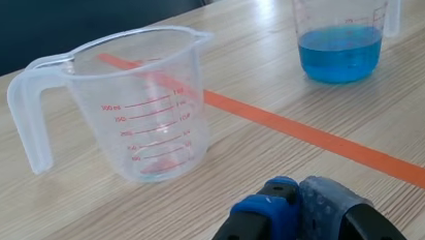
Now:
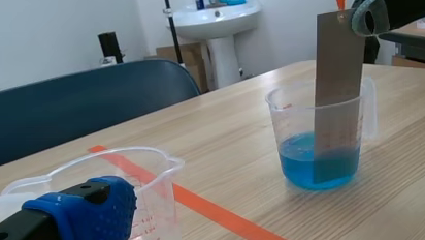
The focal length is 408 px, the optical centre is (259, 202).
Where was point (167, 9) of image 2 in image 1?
out of view
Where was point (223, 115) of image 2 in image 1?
[231, 22]
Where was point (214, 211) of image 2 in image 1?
[233, 105]
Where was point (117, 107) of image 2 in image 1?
[118, 16]
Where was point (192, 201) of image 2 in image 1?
[210, 97]
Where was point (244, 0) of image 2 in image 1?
out of view
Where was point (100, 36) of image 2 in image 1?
out of view
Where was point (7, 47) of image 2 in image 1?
out of view
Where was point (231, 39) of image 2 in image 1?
out of view
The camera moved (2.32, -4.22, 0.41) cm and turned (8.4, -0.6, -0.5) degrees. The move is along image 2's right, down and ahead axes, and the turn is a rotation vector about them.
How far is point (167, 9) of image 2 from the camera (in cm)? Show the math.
Same point in image 1: out of view, so can't triangulate
Estimated depth ≈ 184.8 cm
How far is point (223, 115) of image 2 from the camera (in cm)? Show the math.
Same point in image 1: (231, 22)
Lens distortion: small
With the camera's turn undone = (231, 22) rotated by (-8.4, 0.6, 0.5) degrees = (238, 89)
Shift in y = 89 - 115 = -26 px
Pixels from centre = 89 - 202 = -113 px
Depth = (focal length · move down - pixels from centre · move ahead) / shift = (408 · (-4.22) - (-113) · 0.41) / (-26) = (-1721.76 - (-46.33)) / (-26) = -1675.43 / (-26) = 64.4 cm
